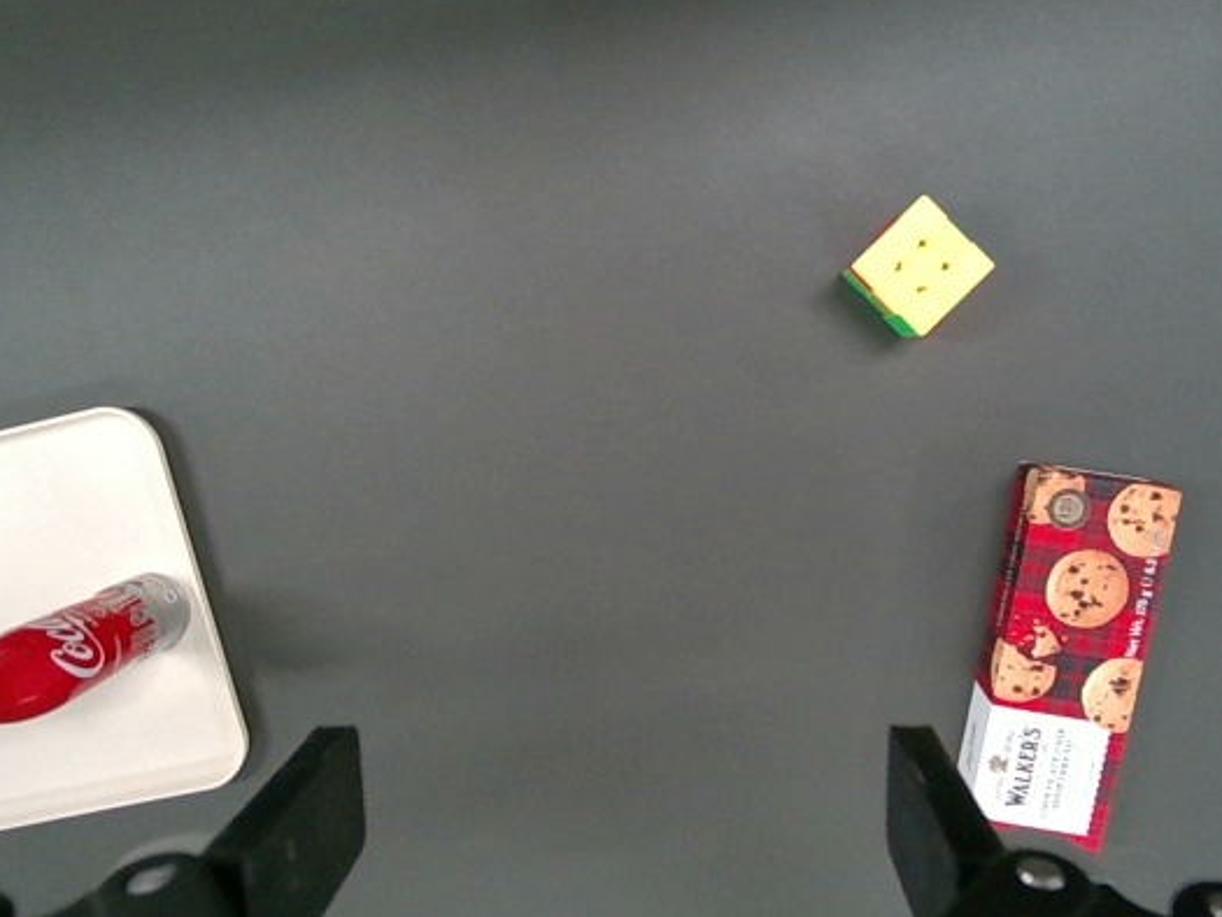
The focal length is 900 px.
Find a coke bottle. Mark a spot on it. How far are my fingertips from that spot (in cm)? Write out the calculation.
Where the fingertips would meet: pixel (616, 744), depth ≈ 15.5 cm
Coke bottle: pixel (33, 669), depth ≈ 47.7 cm
Ahead = object depth − fingertip depth = 47.7 − 15.5 = 32.2 cm
Right of the fingertips ≈ -33.4 cm
Down from the fingertips ≈ 7.2 cm
Distance = √(ahead² + right² + down²) = √(32.2² + (-33.4)² + 7.2²) = 46.9 cm
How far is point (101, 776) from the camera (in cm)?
62.0
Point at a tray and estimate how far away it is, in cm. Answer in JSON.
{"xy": [38, 515], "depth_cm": 59.9}
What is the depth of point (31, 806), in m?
0.62
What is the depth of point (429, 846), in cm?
61.4
